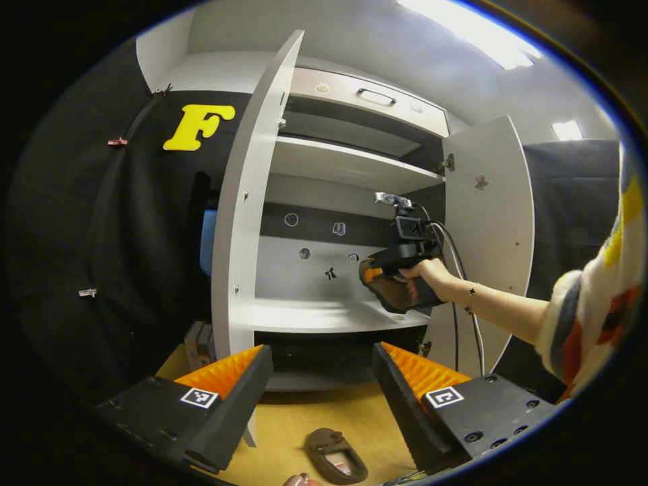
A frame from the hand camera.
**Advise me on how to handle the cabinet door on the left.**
Swing it gently by its edge and keep fingers clear of the hinges.

**Say how far point column 141, row 256 is from the shoe cabinet near column 357, row 162. Answer in a sentence.**
The vector from point column 141, row 256 to the shoe cabinet near column 357, row 162 has a length of 34.2 inches.

**Give me the depth of the shoe cabinet near column 357, row 162. Answer in a sentence.**
Measured from the camera, the shoe cabinet near column 357, row 162 is 19.8 inches away.

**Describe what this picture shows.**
A two-jawed gripper with orange pads faces an open white cabinet while a person on the right holds a black handheld device inside it, with black curtains and a yellow letter F to the left.

**Find the distance between point column 345, row 406 and the camera. Answer in a sentence.**
The camera's distance to point column 345, row 406 comes out to 16.9 inches.

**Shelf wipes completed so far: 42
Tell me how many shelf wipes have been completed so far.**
42 shelf wipes have been completed so far.

**At what distance from the camera does point column 294, row 404 appear? Answer in a sentence.**
Relative to the camera, point column 294, row 404 sits at a depth of 16.5 inches.

